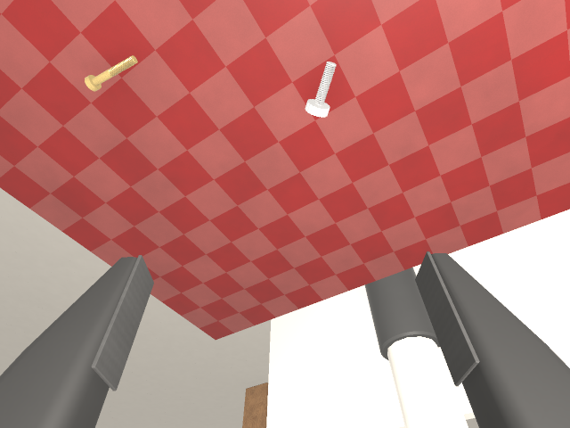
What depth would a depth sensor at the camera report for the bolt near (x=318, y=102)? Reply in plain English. It's 260 mm away.
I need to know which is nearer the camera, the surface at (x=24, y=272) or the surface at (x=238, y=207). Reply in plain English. The surface at (x=238, y=207) is closer to the camera.
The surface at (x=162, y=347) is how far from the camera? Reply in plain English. Maybe 2273 mm.
